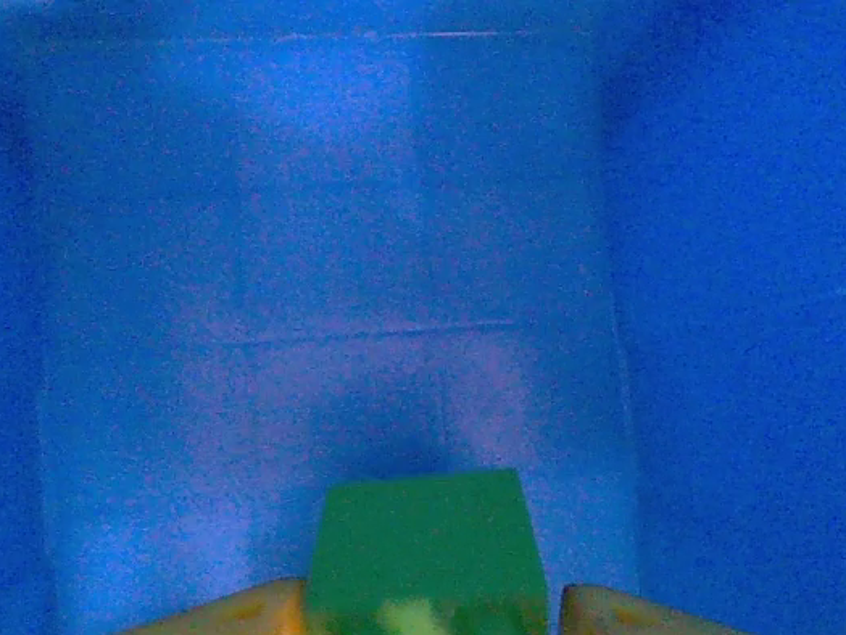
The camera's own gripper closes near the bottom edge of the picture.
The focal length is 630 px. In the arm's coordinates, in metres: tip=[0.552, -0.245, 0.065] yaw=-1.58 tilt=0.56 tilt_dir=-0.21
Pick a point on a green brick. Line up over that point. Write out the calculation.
Green brick: at (426, 587)
Going straight down, the gripper lands at: (437, 616)
Gap right in the picture ≈ -0.002 m
Gap up in the picture ≈ 0.006 m
Picture right, in the arm's axes = (cos(yaw), sin(yaw)) = (cos(-1.58), sin(-1.58)) = (-0.009, -1.000)
Picture up, in the arm's axes = (-sin(yaw), cos(yaw)) = (1.000, -0.009)
Move = gap right × picture right + gap up × picture up = -0.002 × (-0.009, -1.000) + 0.006 × (1.000, -0.009) = (0.006, 0.002) m
New position = tip + move = (0.552, -0.245) + (0.006, 0.002) = (0.558, -0.243) m
Length of the move = √(0.006² + 0.002²) = 0.006 m
Lined up to begin with (within 0.02 m)? 0.006 < 0.02, so yes
